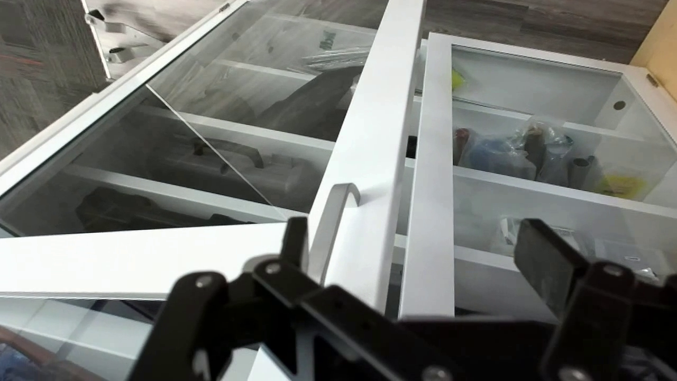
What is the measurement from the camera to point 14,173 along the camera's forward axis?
1.844 feet

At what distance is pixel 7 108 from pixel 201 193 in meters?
1.962

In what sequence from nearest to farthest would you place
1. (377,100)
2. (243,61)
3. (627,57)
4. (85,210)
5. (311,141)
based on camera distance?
1. (377,100)
2. (85,210)
3. (311,141)
4. (243,61)
5. (627,57)

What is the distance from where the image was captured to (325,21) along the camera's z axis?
1.227 metres

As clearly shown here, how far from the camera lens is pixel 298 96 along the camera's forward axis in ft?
3.048

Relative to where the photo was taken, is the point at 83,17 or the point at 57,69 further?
the point at 57,69

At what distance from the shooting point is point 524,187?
2.404 feet

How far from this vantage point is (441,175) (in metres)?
0.654

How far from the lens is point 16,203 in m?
0.541

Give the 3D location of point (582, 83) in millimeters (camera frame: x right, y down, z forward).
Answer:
(695, -309, 1115)

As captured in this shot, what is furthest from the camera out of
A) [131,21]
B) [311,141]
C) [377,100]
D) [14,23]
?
[14,23]

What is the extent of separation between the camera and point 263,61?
3.407 ft

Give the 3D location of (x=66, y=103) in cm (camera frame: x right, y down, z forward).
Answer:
(-129.4, -41.6, 183.7)

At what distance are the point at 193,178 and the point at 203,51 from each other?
43.8 centimetres

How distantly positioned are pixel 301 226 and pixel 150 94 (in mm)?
811

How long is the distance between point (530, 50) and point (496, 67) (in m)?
0.107

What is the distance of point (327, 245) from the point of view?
0.757ft

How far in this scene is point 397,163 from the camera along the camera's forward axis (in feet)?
1.041

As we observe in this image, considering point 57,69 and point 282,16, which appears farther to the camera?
point 57,69

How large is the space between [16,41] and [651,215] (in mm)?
2254

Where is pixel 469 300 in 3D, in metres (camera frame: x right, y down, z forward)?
(0.216, 0.182, 0.646)

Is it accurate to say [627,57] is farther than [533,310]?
Yes

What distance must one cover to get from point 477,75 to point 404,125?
0.914 metres
